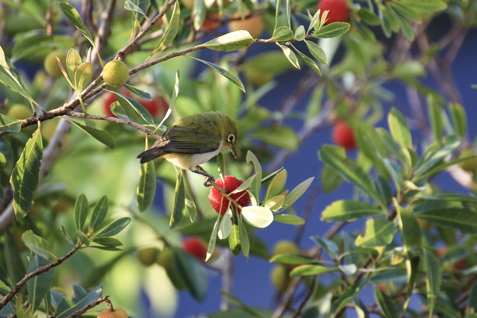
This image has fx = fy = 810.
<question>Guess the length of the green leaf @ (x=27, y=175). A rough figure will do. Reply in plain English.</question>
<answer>Best guess, 92 millimeters.</answer>
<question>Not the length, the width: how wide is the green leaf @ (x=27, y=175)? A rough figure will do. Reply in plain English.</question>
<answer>Approximately 26 millimeters.</answer>
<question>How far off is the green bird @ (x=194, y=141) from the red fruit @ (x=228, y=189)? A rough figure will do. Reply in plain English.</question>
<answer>approx 104 millimeters</answer>
